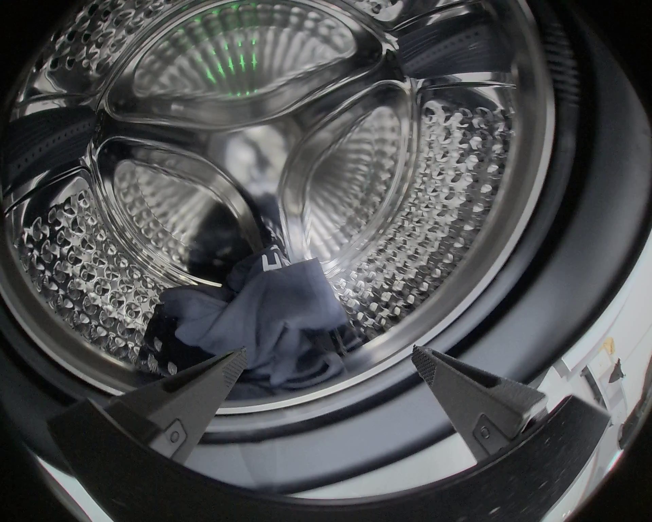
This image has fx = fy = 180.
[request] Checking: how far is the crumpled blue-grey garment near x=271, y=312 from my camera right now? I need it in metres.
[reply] About 0.157 metres.
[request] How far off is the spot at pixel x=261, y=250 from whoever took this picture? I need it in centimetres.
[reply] About 24.8 centimetres.
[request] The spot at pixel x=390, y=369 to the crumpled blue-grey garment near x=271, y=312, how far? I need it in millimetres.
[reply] About 116 millimetres.
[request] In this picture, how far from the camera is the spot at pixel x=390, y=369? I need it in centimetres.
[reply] About 12.7 centimetres.
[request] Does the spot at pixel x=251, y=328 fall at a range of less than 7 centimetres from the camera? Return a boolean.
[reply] False
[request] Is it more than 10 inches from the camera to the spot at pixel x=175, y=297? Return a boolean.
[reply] False
